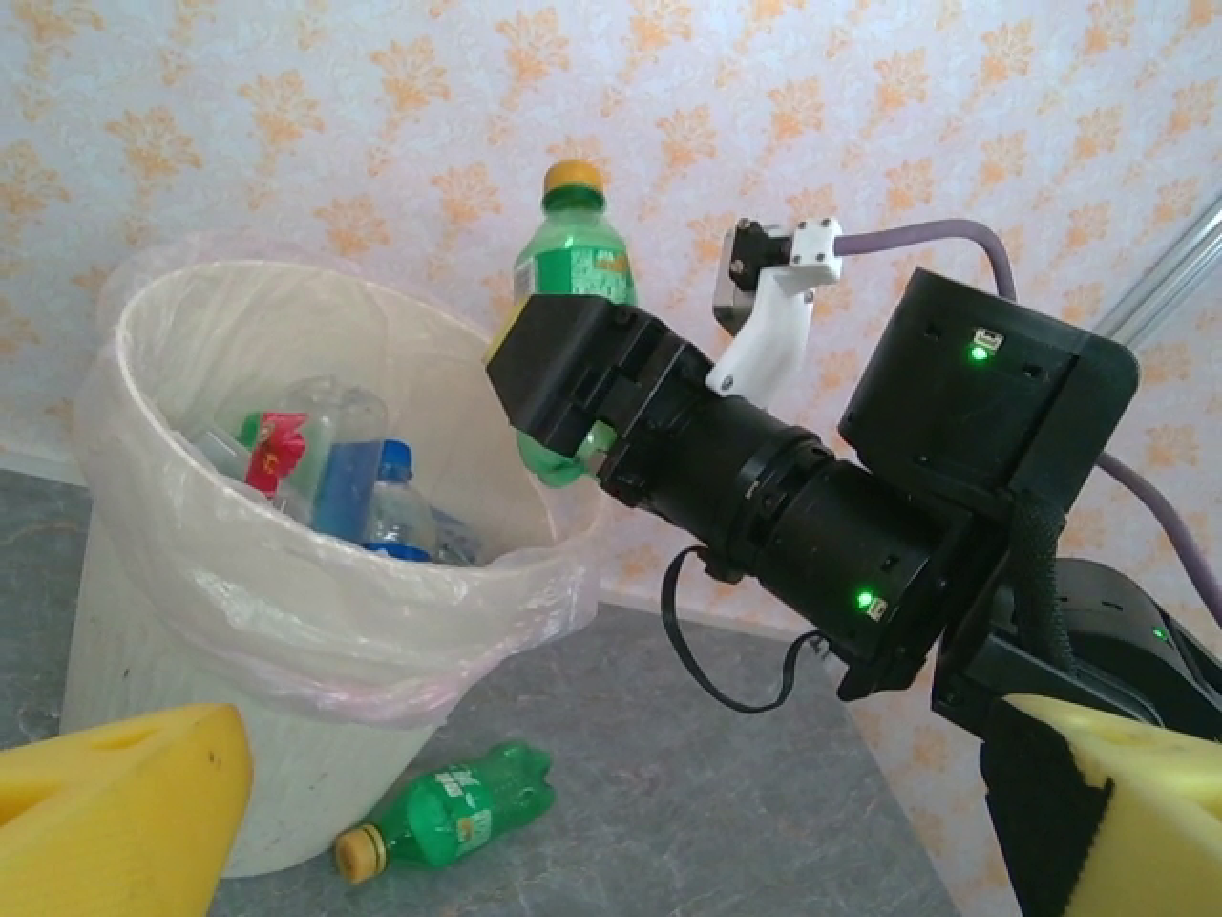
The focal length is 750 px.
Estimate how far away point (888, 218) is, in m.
0.70
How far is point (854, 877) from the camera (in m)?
0.72
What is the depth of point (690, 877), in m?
0.62
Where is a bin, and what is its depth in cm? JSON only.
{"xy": [340, 648], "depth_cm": 31.7}
